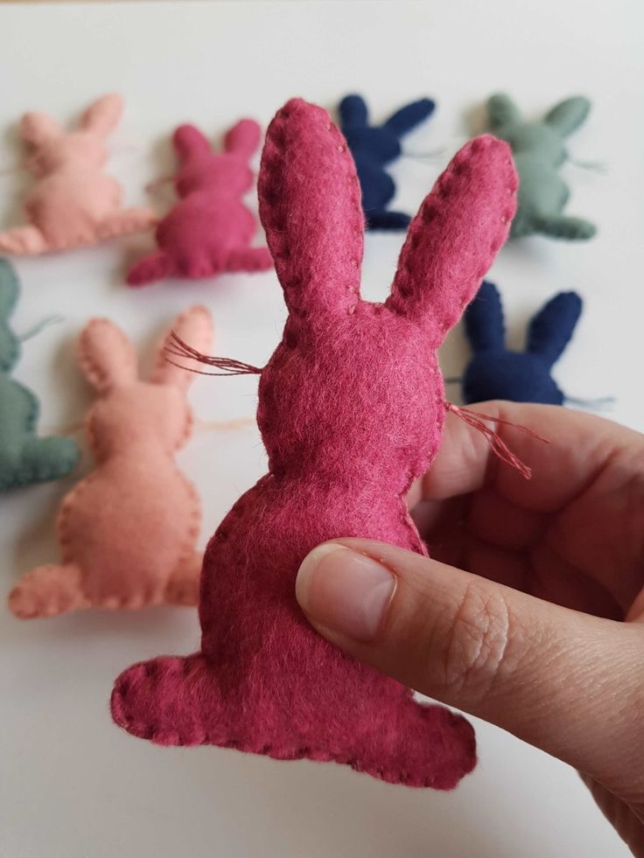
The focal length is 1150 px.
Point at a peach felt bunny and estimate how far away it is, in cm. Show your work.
Location: (128, 488)
Edges: (104, 606), (188, 310)
Apparent span = sqrt((188 - 104)**2 + (606 - 310)**2) = 308 px
Actual span ~ 9.9 cm
Distance from the camera = focal length * actual span / apparent span = 1150 * 9.9 / 308 = 37.0 cm
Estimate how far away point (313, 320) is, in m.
0.263
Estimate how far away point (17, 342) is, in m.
0.406
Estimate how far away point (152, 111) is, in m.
0.465
